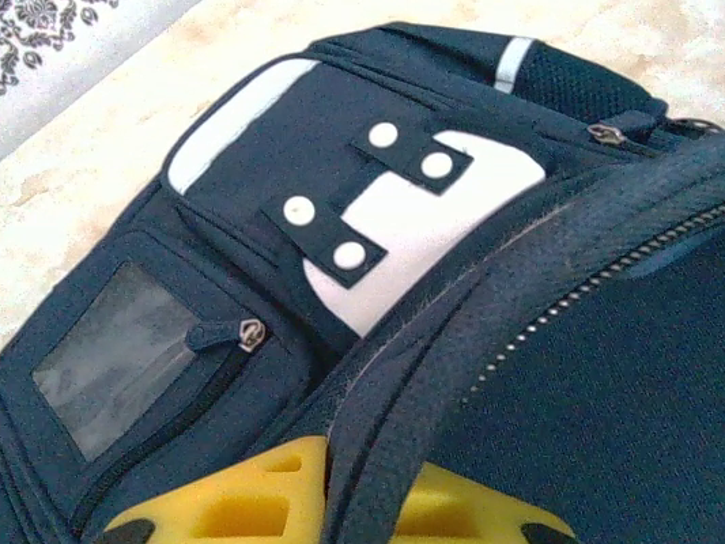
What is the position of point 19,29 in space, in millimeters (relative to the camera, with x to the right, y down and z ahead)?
(-271, -192, 404)

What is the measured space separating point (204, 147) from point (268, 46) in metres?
0.172

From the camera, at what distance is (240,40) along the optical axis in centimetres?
44.2

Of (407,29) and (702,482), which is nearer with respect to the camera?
(702,482)

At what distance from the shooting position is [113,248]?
0.300m

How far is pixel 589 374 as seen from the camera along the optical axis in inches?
6.98

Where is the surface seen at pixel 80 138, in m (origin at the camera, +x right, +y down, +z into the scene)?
(-0.235, -0.112, 0.431)

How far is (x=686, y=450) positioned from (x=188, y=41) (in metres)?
0.460

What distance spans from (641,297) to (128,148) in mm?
377

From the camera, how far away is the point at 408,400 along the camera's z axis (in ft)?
0.203

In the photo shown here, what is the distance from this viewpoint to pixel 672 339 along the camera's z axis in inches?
7.02

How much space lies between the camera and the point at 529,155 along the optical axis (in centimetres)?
23.6

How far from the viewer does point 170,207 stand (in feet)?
0.980

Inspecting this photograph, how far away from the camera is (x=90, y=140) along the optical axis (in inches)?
16.81

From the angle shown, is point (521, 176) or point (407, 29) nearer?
point (521, 176)

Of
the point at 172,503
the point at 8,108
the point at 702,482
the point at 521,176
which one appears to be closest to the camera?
the point at 172,503

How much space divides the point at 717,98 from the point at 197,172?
0.307m

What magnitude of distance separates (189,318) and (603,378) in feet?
0.618

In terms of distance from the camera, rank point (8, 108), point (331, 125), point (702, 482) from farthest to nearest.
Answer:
point (8, 108)
point (331, 125)
point (702, 482)

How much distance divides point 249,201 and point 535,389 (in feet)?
0.545

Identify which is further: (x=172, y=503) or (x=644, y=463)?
(x=644, y=463)

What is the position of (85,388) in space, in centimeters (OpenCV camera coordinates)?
(-14.4, 6.0, 26.8)

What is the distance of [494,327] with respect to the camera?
0.203 ft
